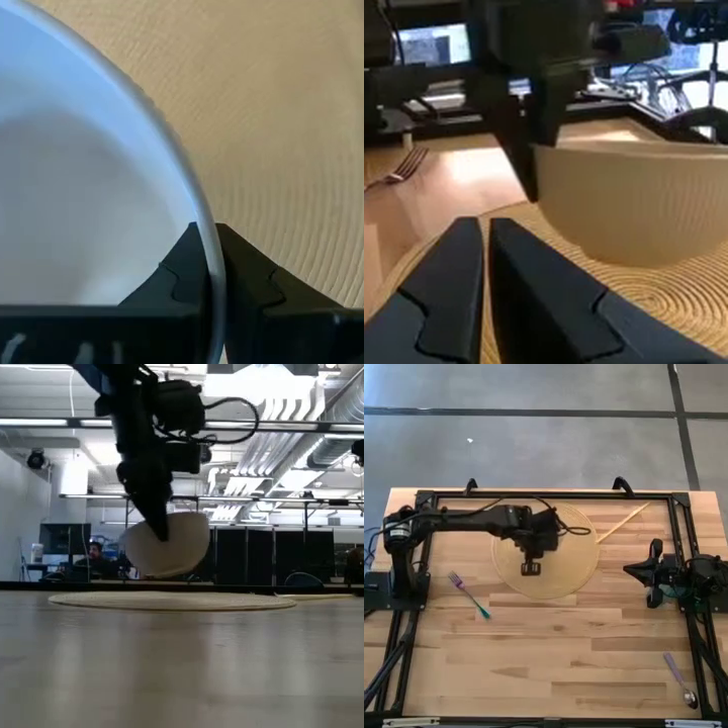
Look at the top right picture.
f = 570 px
[request] how far away is the bowl at (x=646, y=195) from the camera in this shot
Report lengths in cm. A rough figure will do.
[reply] It's roughly 32 cm from the lens.
[request] how far away is point (x=407, y=131) from the camera in this shot
Report lengths in cm. A rough figure will do.
[reply] It's roughly 71 cm from the lens.
[request] how far away is point (x=639, y=318) from the camera in this shot
Report lengths in cm. A rough figure will do.
[reply] It's roughly 7 cm from the lens.
[request] how far away is point (x=646, y=187) from the camera in this shot
Report lengths in cm. A rough figure will do.
[reply] It's roughly 32 cm from the lens.
[request] how far away is point (x=484, y=4) from the camera in this shot
Report lengths in cm. A rough figure will do.
[reply] It's roughly 32 cm from the lens.
[request] how far away is point (x=619, y=237) from the camera in this shot
Report lengths in cm. A rough figure will do.
[reply] It's roughly 34 cm from the lens.
